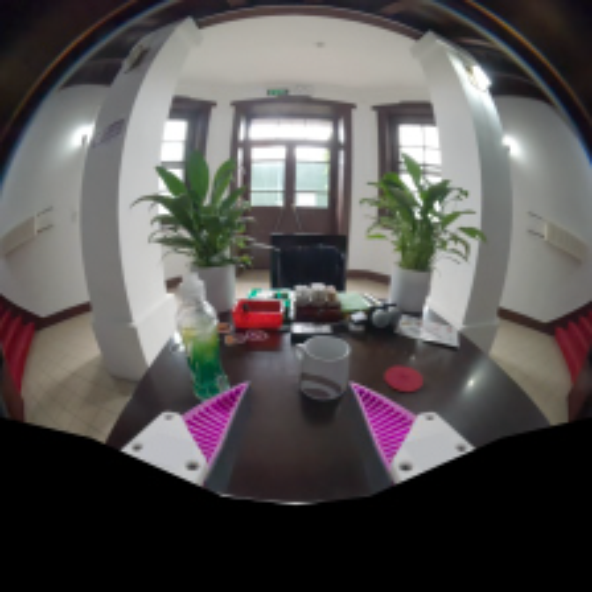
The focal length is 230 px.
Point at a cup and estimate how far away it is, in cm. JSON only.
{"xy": [323, 366], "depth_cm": 37.0}
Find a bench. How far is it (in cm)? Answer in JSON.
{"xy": [292, 437], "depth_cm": 30.9}
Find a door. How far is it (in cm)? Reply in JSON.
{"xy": [292, 165], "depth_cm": 332.4}
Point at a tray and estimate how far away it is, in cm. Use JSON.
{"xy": [257, 318], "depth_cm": 62.4}
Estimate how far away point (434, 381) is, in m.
0.413
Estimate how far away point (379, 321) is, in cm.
63.4
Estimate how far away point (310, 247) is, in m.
1.175
